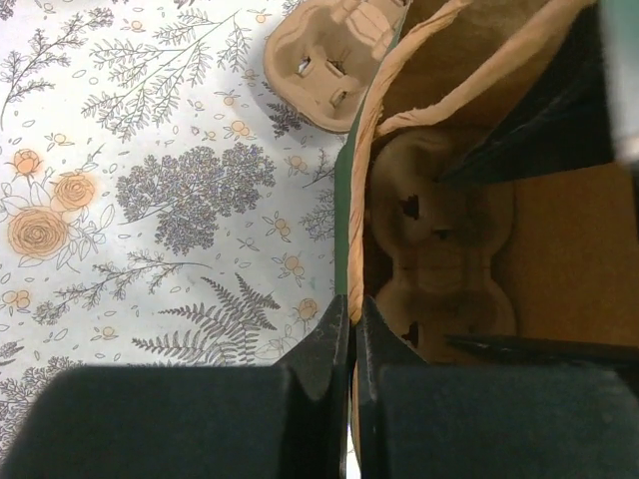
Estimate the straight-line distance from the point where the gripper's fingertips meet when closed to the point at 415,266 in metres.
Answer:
0.164

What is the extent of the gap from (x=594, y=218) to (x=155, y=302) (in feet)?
1.065

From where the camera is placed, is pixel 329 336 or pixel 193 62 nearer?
pixel 329 336

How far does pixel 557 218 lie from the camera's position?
0.791 ft

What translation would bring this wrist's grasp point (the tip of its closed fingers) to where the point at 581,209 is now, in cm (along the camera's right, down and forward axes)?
(13.2, -3.7, 7.5)

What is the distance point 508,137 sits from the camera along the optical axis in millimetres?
151

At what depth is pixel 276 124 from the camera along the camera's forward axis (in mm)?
405

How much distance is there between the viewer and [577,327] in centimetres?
22.0

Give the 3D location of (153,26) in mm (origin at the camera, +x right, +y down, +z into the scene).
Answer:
(-143, -185, 389)

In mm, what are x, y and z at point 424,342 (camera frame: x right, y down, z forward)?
(73, 71, 290)

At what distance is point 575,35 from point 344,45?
303 mm

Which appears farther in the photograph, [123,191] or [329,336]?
[123,191]

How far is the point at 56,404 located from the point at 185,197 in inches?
14.21

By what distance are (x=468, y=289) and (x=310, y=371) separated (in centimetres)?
24.0

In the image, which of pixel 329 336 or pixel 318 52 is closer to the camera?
pixel 329 336

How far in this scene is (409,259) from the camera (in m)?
0.302

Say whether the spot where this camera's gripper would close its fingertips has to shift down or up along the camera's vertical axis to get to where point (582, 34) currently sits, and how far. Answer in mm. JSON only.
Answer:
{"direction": "up", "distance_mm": 79}

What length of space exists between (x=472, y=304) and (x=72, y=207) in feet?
1.043

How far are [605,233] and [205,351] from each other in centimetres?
30.9

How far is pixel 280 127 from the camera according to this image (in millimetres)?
405

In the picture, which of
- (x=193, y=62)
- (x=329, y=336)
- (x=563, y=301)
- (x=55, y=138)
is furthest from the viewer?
(x=193, y=62)

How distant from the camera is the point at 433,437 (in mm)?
30

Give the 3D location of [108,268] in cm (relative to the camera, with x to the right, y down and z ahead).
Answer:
(-16.8, 2.4, 36.0)

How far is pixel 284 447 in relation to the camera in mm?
36

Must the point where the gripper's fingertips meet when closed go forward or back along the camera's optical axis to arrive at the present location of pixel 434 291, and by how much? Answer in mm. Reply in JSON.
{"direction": "forward", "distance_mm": 149}

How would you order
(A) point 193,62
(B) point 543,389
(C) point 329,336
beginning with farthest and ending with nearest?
(A) point 193,62 > (C) point 329,336 > (B) point 543,389

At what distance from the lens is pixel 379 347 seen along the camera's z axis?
93 mm
